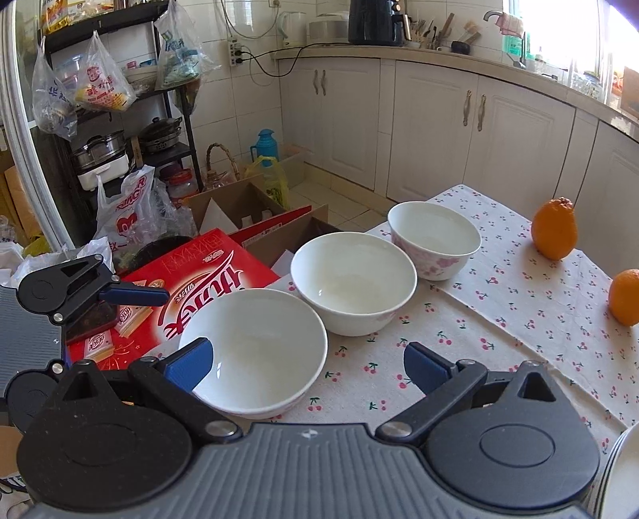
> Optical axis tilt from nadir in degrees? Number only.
49
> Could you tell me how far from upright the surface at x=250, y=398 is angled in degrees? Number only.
84
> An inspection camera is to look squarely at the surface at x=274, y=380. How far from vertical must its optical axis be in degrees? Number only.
22
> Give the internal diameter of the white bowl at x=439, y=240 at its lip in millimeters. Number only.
103
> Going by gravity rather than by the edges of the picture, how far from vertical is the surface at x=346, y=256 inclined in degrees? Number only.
34
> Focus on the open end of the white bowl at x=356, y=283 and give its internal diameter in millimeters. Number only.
104
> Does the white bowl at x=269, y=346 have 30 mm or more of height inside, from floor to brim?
Yes
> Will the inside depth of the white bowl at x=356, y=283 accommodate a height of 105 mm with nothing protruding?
No
